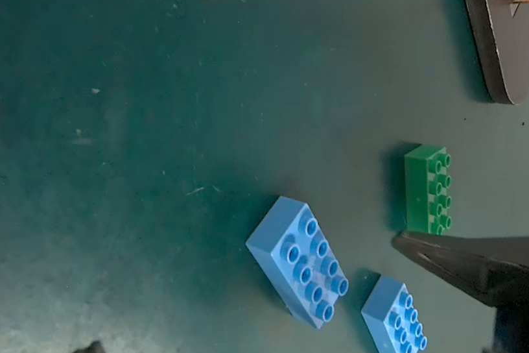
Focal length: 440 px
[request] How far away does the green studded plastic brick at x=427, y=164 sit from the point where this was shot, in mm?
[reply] Depth: 311 mm.
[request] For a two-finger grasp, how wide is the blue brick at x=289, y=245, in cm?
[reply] It measures about 3.5 cm.
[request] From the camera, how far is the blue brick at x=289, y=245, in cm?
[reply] Maybe 20.9 cm.
